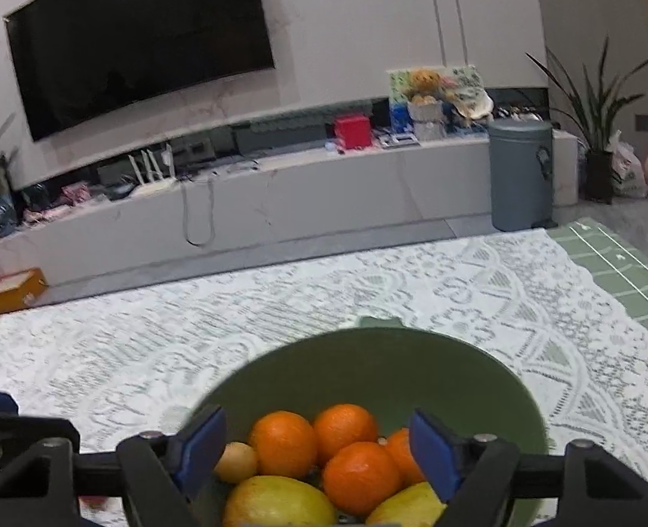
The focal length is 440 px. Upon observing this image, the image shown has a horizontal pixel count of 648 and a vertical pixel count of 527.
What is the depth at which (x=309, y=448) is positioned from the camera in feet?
0.82

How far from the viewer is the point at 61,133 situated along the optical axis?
1.84 metres

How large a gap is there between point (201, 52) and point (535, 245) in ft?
5.24

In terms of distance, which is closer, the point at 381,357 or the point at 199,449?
the point at 199,449

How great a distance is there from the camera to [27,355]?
506 millimetres

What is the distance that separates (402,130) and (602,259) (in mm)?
1474

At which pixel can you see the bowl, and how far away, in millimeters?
[386,361], 290 millimeters

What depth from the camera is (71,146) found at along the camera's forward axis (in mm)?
1876

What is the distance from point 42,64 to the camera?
161.6 centimetres

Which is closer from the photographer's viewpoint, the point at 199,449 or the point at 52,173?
the point at 199,449

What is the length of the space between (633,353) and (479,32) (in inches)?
70.35

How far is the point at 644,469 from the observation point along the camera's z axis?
0.22m

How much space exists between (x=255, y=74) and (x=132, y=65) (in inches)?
21.20

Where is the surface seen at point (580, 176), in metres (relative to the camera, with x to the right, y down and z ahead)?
(1.139, -0.414, 1.744)

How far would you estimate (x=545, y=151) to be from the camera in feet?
4.61

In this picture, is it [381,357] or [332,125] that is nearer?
[381,357]

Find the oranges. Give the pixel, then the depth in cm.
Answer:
(283, 443), 24.8 cm

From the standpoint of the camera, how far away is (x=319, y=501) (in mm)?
209

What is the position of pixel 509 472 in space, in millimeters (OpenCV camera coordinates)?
(36, 39, 74)
